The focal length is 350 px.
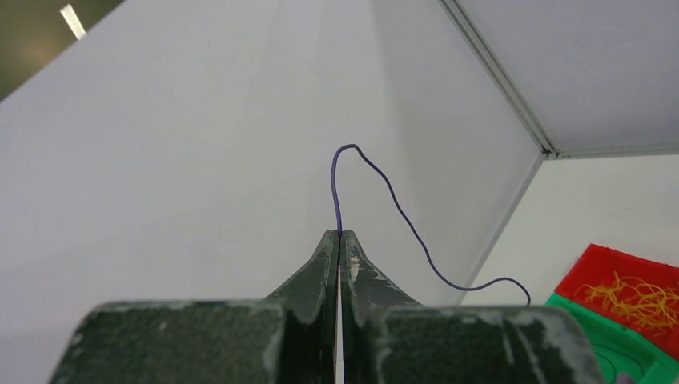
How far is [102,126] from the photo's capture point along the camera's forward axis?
21.96 inches

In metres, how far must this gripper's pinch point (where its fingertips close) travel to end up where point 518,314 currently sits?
0.118

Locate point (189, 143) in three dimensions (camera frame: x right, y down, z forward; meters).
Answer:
(-0.277, -0.088, 0.612)

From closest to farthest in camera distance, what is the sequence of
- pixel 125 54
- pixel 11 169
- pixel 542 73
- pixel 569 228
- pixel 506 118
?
pixel 11 169
pixel 125 54
pixel 569 228
pixel 542 73
pixel 506 118

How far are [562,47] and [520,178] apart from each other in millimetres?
362

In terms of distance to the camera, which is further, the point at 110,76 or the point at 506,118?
the point at 506,118

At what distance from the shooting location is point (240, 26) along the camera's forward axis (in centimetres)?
65.1

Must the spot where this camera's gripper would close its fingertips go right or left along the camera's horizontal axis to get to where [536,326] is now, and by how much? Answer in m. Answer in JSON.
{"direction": "right", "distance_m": 0.020}

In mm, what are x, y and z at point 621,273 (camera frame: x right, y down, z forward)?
(488, 141, 603)

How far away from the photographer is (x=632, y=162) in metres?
0.783

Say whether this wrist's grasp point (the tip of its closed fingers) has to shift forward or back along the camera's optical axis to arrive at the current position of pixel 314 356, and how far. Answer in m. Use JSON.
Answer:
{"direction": "back", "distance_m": 0.097}

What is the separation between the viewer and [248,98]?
657 millimetres

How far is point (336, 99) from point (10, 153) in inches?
21.61

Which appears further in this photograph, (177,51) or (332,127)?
(332,127)

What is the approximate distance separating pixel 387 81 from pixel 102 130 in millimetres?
564

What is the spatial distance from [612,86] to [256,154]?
800 mm

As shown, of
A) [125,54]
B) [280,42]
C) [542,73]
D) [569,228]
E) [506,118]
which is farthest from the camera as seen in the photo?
[506,118]

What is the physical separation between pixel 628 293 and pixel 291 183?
2.047 feet

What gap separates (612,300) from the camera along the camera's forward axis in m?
0.573

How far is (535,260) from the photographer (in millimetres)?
796

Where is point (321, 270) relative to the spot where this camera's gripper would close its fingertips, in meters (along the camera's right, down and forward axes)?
(-0.005, 0.003, -0.052)

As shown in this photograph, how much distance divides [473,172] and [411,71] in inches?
12.25

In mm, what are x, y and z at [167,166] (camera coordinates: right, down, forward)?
(-308, -46, 598)

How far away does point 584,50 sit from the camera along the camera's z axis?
2.463 feet

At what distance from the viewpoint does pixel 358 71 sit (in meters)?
0.757

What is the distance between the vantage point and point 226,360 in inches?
1.18

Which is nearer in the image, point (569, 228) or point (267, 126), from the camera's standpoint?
point (267, 126)
